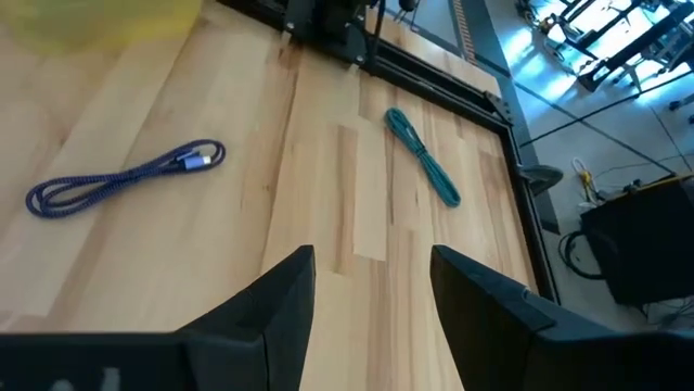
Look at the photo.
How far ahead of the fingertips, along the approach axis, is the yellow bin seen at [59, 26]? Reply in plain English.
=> Only counting the approach direction, the yellow bin seen at [59, 26] is forward of the fingertip plane by 9.6 inches.
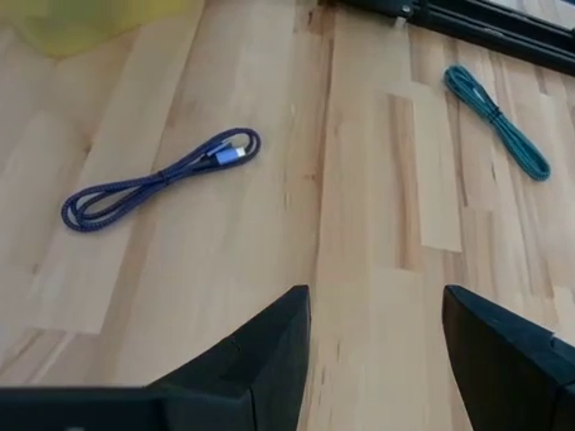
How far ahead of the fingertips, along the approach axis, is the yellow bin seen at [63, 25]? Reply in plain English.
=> Only counting the approach direction, the yellow bin seen at [63, 25] is forward of the fingertip plane by 10.5 inches.
